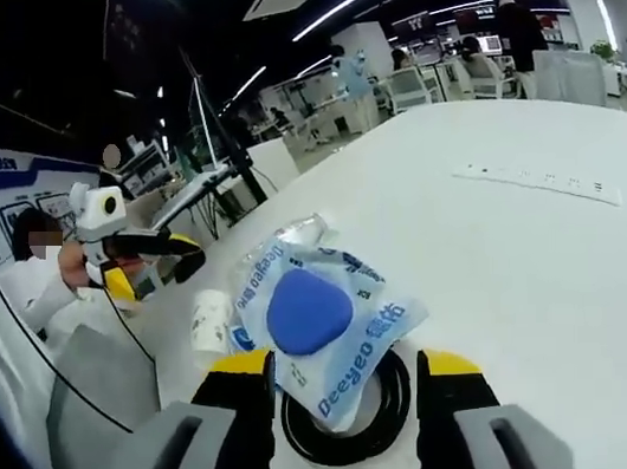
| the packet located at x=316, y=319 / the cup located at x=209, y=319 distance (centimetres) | 13.9 |
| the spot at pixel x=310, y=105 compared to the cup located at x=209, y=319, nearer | cup located at x=209, y=319 |
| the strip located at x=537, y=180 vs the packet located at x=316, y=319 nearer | packet |
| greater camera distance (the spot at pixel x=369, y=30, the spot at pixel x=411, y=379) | spot at pixel x=369, y=30 |
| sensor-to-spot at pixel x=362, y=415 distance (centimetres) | 15.1 |
